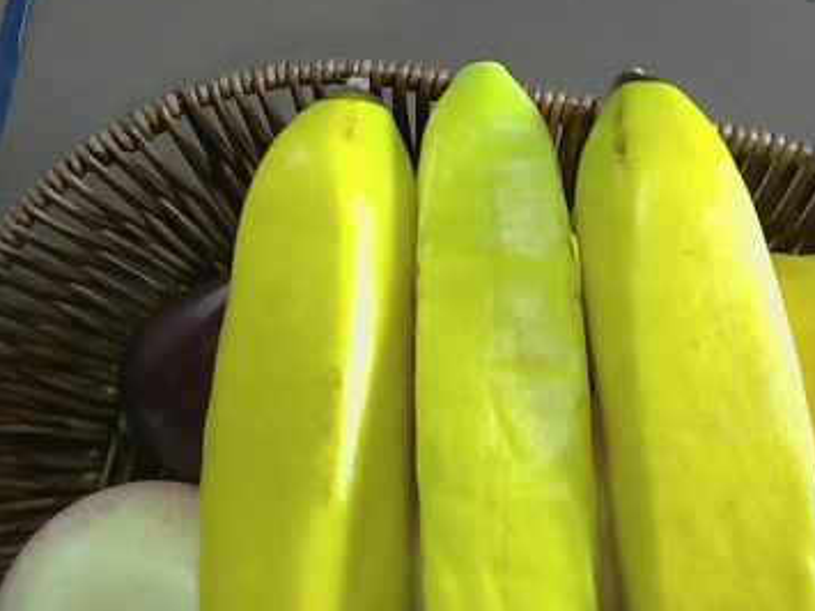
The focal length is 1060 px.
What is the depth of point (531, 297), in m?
0.167
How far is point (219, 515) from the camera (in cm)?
16.4
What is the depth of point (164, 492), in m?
0.237
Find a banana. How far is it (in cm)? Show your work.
Location: (715, 492)
Edge pixels: (602, 422), (805, 401)
Apparent size = sqrt((805 - 602)**2 + (422 - 401)**2) = 204 px
Physical size ~ 3.0 cm
Distance = focal length * physical size / apparent size = 1060 * 3.0 / 204 = 15.6 cm
